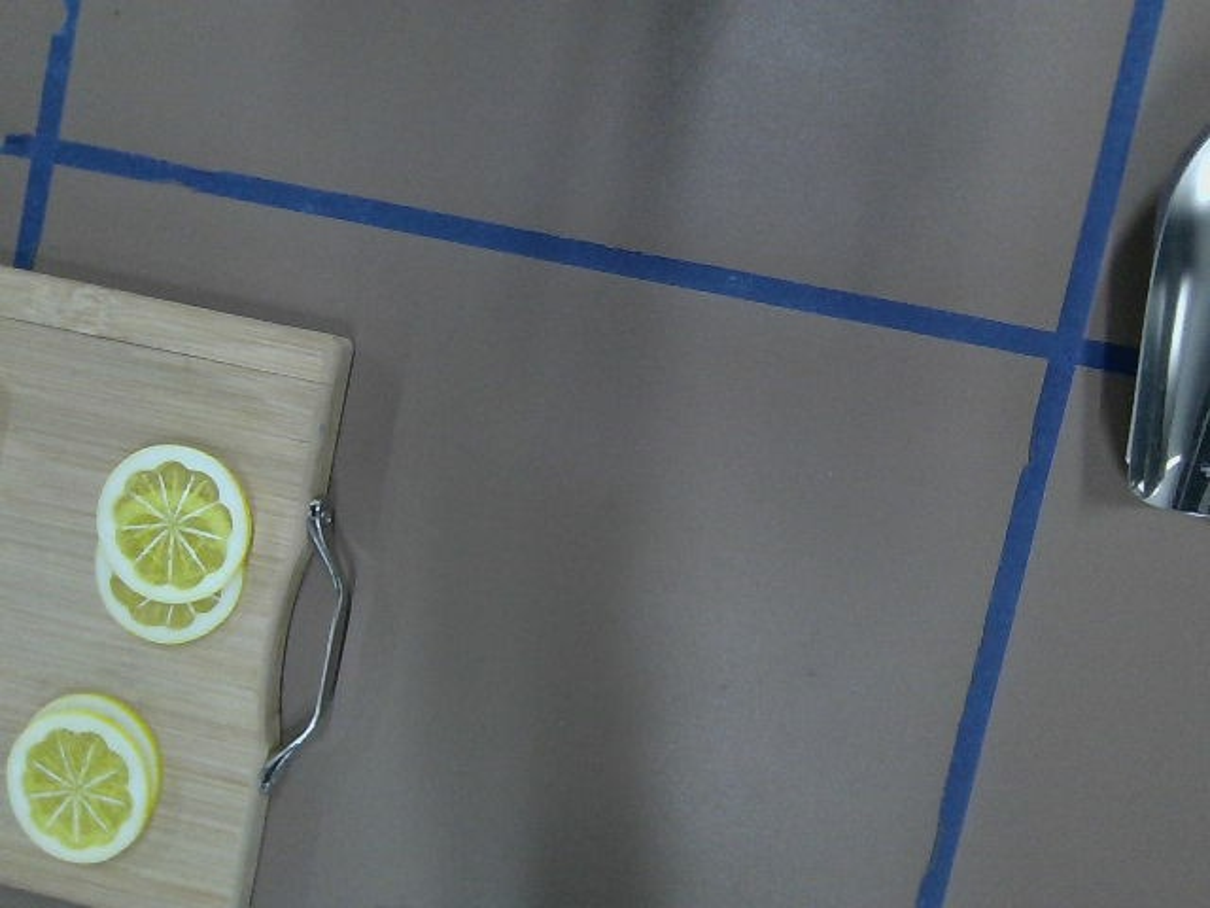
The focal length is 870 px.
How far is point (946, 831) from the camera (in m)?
0.33
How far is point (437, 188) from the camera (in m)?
0.34
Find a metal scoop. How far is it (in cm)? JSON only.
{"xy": [1169, 424], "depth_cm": 30.1}
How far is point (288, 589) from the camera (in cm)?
33.6
